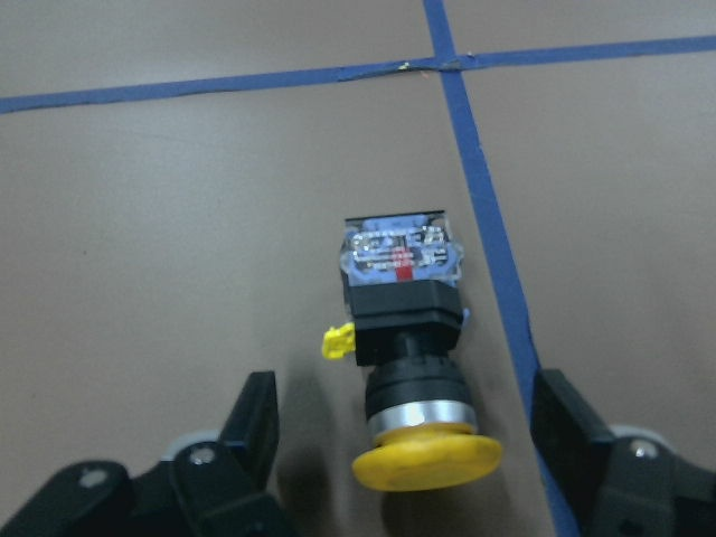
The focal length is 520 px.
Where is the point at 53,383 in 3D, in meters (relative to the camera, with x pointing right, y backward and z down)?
(-0.099, -0.165, 0.037)

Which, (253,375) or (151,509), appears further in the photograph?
(253,375)

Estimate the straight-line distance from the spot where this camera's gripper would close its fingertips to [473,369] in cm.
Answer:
2.5

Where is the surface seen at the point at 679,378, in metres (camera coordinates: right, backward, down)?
(0.099, -0.165, 0.036)

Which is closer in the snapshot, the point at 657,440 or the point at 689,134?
the point at 657,440

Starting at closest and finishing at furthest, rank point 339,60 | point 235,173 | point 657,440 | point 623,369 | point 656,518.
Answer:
point 656,518
point 657,440
point 623,369
point 235,173
point 339,60

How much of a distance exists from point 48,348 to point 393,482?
12.1 cm

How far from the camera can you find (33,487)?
150 millimetres

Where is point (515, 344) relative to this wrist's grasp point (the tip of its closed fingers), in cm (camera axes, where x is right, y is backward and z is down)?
(3.7, -1.2, -1.3)

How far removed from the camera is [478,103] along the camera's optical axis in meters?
0.225

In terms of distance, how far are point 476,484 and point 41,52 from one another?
0.263m

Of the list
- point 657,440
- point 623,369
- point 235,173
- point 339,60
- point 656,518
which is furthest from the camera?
point 339,60

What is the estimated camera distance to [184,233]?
0.634 feet

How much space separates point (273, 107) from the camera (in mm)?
225

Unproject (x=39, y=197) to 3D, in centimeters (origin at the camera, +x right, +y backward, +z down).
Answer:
(-12.6, -20.1, -2.7)

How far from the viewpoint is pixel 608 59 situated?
23.9 cm

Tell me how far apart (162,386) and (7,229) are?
91mm

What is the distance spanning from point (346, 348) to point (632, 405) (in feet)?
0.296

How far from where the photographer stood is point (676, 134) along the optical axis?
0.216 m

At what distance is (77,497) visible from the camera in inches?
3.64

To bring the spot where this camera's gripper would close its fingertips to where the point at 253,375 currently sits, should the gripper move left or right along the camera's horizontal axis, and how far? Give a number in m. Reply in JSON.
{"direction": "left", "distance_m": 0.044}

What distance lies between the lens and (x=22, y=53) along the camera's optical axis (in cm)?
24.4

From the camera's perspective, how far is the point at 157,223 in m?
0.195

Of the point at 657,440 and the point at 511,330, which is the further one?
the point at 511,330

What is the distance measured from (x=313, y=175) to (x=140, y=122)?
0.080 meters

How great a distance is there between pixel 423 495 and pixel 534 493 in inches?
1.24

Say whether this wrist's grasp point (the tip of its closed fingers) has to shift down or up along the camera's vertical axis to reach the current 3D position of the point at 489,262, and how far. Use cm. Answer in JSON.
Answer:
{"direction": "up", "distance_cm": 4.0}
